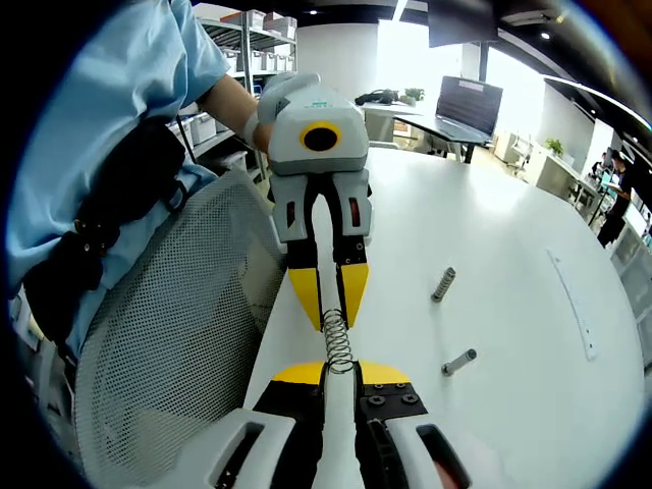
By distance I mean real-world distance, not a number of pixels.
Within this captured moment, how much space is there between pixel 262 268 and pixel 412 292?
0.23 metres

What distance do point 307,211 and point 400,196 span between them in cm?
34.9

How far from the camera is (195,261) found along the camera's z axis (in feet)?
0.74

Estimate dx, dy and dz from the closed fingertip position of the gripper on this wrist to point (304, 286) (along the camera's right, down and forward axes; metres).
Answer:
(-0.027, -0.041, 0.030)

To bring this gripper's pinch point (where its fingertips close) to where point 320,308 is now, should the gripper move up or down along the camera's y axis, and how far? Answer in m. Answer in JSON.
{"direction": "up", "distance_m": 0.025}

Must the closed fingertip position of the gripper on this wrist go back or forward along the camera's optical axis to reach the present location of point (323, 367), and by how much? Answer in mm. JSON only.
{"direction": "back", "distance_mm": 27}

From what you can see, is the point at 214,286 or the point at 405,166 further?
the point at 405,166

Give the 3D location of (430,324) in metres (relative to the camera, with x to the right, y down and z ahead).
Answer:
(0.122, 0.084, 0.249)

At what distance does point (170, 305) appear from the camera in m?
0.19

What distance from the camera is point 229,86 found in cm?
21.7

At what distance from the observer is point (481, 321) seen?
0.24 m

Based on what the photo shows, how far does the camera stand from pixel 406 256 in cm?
33.1

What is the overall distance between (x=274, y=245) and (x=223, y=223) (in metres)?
0.10

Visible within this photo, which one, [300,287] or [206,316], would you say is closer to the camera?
[300,287]

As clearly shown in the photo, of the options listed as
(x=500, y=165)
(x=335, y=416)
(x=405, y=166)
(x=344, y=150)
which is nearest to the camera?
(x=344, y=150)

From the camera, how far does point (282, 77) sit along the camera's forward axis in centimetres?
11.7

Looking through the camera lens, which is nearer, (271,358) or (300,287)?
(300,287)

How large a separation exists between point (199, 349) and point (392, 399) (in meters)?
0.24

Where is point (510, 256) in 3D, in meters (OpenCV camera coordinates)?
(0.351, -0.005, 0.328)

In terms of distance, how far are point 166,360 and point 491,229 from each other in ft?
1.96

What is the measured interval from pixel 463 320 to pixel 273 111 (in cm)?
31.6

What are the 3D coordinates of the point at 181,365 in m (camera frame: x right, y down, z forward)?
(-0.175, 0.122, 0.179)

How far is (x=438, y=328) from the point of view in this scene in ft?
0.80

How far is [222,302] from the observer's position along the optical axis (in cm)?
25.5

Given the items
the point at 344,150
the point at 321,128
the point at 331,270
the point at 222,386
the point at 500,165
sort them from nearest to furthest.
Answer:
the point at 321,128, the point at 344,150, the point at 222,386, the point at 331,270, the point at 500,165

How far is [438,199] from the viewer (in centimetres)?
45.6

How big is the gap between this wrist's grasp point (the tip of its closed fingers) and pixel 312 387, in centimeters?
5.2
